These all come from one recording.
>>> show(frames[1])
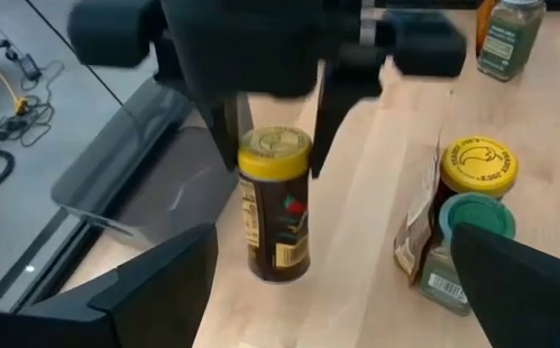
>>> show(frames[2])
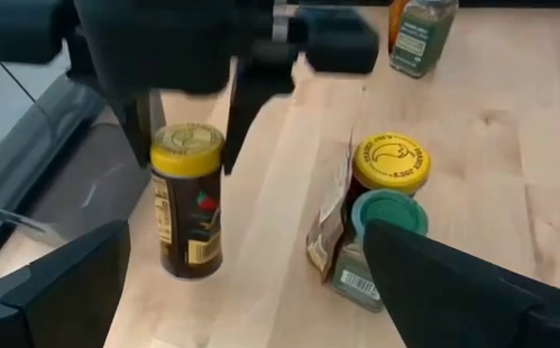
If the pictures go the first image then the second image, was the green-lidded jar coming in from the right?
yes
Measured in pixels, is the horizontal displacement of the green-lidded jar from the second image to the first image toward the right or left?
right
